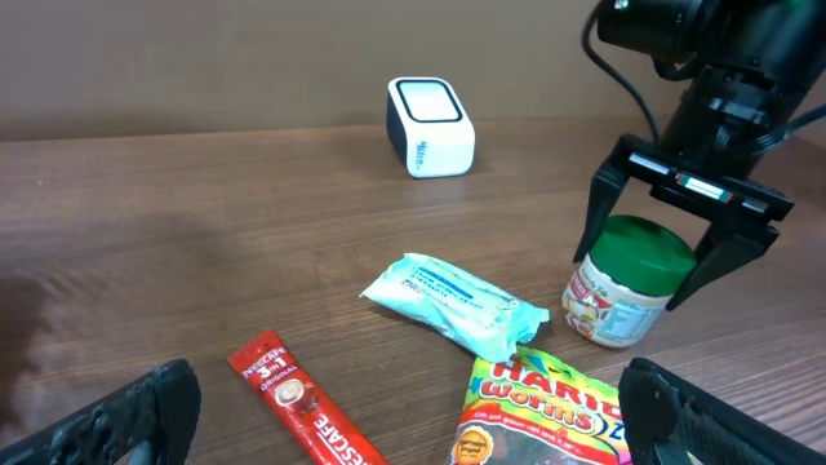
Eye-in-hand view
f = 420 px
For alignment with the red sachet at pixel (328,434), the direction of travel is left.
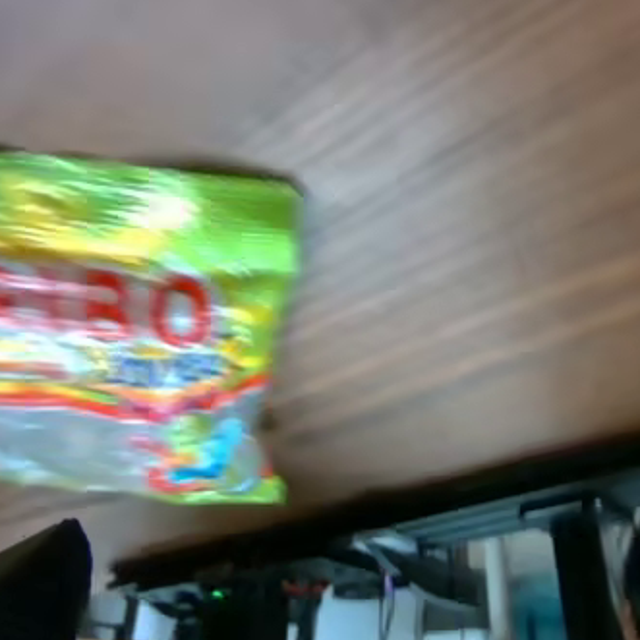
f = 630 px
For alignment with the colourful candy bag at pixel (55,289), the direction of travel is left.
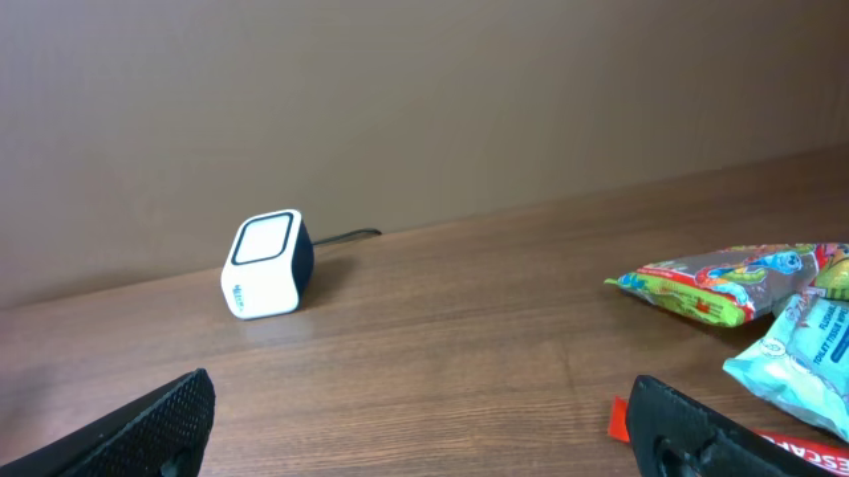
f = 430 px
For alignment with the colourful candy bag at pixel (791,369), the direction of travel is right.
